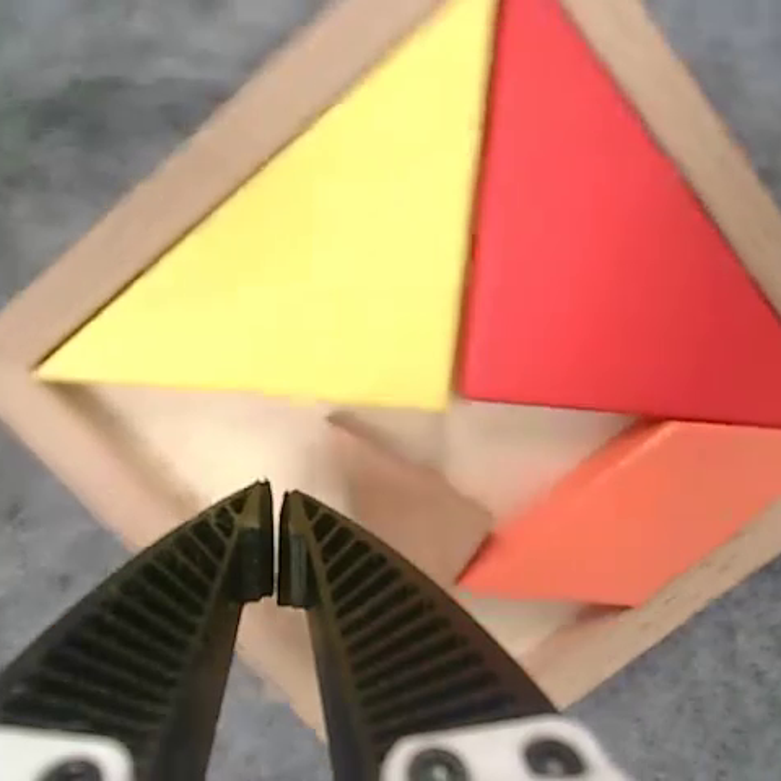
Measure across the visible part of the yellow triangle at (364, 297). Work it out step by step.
True span ~ 4.7 cm
Edges: (256, 175), (448, 391)
Apparent span = sqrt((448 - 256)**2 + (391 - 175)**2) = 289 px
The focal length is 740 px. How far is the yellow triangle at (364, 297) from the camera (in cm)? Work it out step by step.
Distance = focal length * true span / apparent span = 740 * 4.7 / 289 = 12.0 cm
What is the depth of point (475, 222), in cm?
11.9
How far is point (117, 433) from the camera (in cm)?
13.2
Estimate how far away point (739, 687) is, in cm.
15.0
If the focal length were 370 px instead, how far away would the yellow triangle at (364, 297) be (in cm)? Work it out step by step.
Distance = focal length * true span / apparent span = 370 * 4.7 / 289 = 6.0 cm
